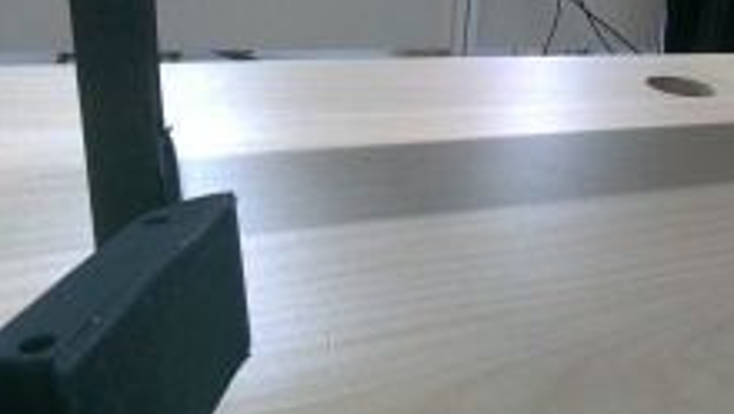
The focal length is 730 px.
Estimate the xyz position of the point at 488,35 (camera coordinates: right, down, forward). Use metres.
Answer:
(0.254, -0.357, 1.476)

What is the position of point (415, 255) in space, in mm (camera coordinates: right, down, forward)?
(19, 18, 279)

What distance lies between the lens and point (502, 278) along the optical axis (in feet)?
0.86

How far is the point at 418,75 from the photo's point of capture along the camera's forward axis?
1.708ft

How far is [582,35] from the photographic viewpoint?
1.51 metres

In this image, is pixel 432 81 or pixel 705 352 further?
pixel 432 81

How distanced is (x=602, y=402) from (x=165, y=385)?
155 mm

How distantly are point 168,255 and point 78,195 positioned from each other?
260 mm

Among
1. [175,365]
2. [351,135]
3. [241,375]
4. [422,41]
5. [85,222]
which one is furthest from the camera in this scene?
[422,41]

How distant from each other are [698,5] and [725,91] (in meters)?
0.85

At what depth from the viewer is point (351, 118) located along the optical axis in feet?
1.40

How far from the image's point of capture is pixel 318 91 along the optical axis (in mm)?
473

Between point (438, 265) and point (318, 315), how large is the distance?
0.177 feet

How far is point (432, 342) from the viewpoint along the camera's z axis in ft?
0.74

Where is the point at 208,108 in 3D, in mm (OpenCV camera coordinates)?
(-88, -56, 430)

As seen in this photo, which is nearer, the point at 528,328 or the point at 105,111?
the point at 105,111

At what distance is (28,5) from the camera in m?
1.39

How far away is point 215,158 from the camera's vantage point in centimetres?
36.4

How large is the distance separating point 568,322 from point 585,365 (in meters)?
0.02

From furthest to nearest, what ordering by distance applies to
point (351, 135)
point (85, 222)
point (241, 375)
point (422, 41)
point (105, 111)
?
point (422, 41)
point (351, 135)
point (85, 222)
point (241, 375)
point (105, 111)

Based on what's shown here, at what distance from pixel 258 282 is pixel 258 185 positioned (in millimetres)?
84

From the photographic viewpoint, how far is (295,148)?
376mm

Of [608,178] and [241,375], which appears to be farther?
[608,178]
